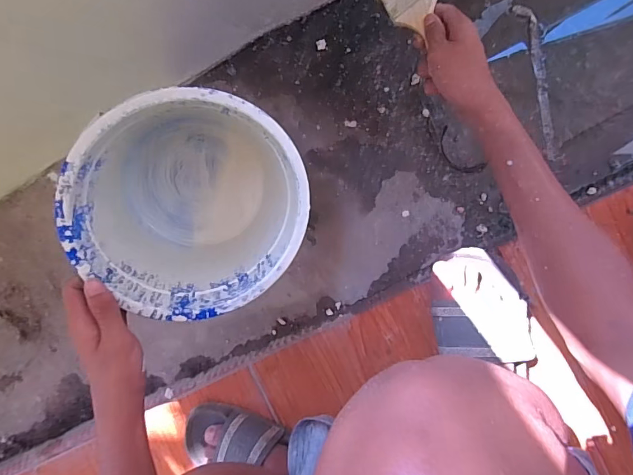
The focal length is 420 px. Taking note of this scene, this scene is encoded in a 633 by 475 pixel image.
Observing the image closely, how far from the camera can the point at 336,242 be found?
1.980 feet

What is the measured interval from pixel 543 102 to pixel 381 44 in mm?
240

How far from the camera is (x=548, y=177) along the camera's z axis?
0.376m

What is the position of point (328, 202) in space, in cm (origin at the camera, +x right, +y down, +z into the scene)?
(1.9, -5.1, 59.4)

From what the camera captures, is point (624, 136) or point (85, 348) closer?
point (85, 348)

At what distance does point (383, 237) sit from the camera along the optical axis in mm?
594

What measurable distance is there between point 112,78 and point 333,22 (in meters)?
0.302

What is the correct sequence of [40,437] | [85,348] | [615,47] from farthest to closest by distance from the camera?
1. [40,437]
2. [615,47]
3. [85,348]

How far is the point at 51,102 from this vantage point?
0.545m

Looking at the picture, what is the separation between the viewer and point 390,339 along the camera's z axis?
61.5 cm

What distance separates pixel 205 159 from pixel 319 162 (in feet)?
0.516

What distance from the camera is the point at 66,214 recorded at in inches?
15.40

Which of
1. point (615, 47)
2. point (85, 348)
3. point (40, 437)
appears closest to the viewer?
point (85, 348)

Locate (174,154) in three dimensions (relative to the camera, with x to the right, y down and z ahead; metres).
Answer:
(-0.190, -0.113, 0.571)

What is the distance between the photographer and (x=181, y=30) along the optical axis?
545 mm

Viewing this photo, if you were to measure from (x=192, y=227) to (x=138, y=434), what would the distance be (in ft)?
0.892

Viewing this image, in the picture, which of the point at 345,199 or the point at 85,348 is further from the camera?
the point at 345,199

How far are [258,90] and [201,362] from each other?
16.87 inches

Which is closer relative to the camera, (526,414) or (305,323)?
(526,414)

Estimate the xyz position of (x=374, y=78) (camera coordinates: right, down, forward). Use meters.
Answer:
(0.082, -0.225, 0.571)

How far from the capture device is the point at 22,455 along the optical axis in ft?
2.530

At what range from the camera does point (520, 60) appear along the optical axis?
543 mm

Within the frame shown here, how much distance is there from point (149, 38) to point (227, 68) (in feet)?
0.335
